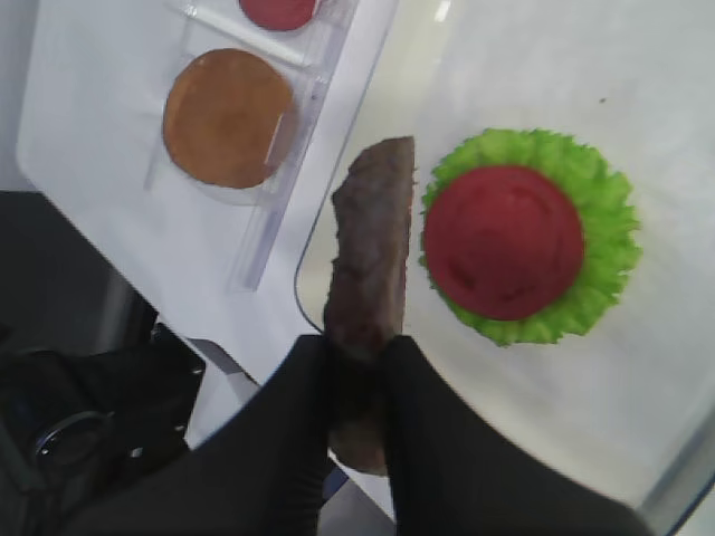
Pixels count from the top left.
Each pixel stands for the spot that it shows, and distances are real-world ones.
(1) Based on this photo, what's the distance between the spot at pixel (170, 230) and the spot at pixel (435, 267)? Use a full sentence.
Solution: From the spot at pixel (170, 230) to the spot at pixel (435, 267) it is 30.9 centimetres.
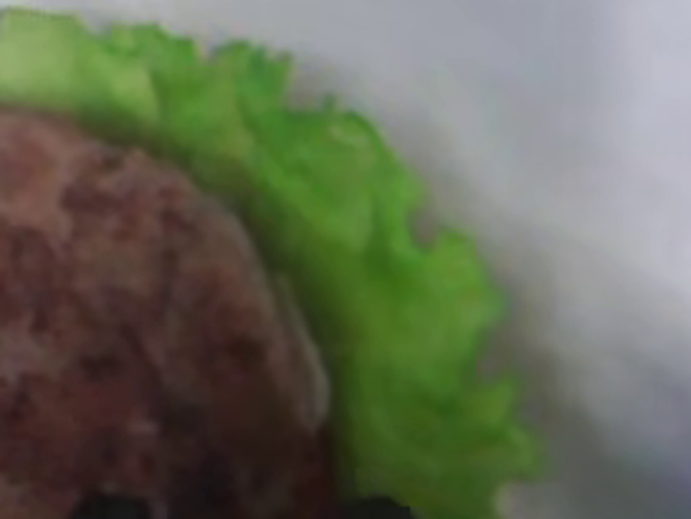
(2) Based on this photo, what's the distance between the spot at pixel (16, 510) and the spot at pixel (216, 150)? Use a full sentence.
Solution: From the spot at pixel (16, 510) to the spot at pixel (216, 150) it is 5.0 centimetres.
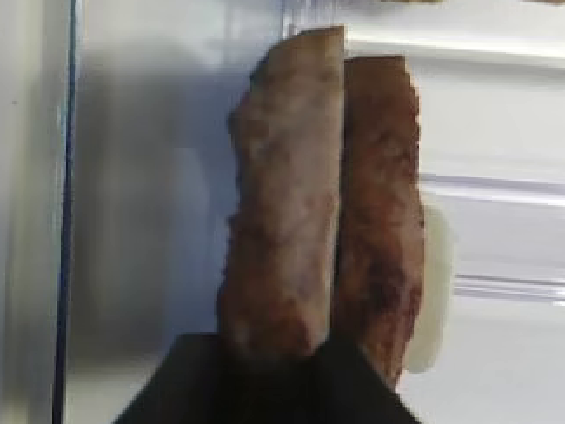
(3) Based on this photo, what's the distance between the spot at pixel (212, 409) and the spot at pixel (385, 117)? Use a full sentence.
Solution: From the spot at pixel (212, 409) to the spot at pixel (385, 117) it is 5.0 centimetres.
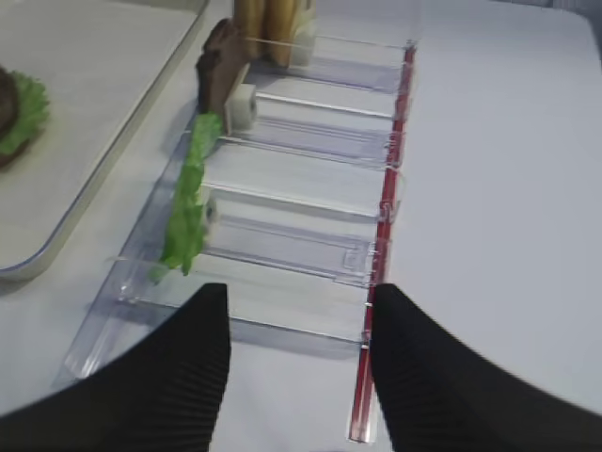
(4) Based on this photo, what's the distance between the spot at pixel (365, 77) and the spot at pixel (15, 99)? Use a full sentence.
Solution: From the spot at pixel (365, 77) to the spot at pixel (15, 99) it is 31.5 centimetres.
